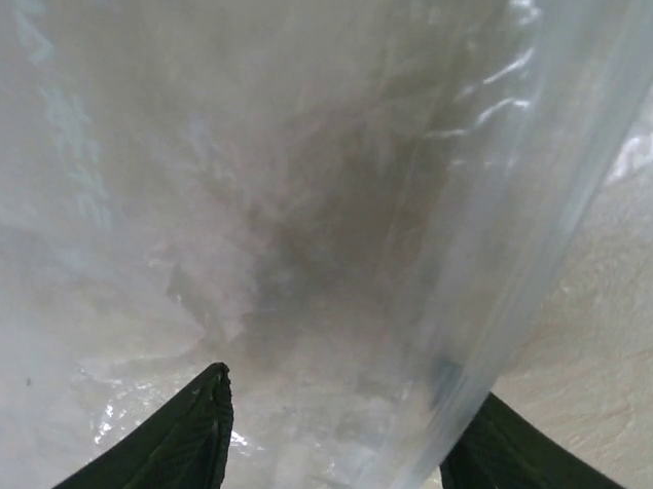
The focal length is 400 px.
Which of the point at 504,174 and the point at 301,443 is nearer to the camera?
the point at 504,174

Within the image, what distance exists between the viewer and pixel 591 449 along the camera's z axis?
0.327 ft

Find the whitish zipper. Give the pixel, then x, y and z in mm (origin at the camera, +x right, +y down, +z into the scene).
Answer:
(533, 234), at (37, -2, 72)

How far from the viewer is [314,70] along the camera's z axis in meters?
0.062

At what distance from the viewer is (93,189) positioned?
0.086 metres

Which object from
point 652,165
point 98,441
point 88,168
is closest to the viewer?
point 652,165

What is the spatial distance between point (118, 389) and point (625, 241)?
139mm

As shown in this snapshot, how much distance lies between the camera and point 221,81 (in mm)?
67

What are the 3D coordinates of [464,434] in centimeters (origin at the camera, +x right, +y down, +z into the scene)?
(2.6, 3.5, 7.5)

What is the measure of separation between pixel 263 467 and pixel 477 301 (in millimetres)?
101

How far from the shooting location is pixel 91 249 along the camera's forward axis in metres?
0.096

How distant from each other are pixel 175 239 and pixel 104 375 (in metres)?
0.067

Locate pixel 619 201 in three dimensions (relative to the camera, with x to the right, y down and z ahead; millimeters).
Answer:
(48, -7, 65)

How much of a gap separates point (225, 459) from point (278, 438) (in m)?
0.035

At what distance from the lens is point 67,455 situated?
0.162 metres

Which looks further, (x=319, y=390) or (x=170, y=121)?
(x=319, y=390)

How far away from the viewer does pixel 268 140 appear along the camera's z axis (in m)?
0.071

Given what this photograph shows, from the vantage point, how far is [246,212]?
0.266 ft
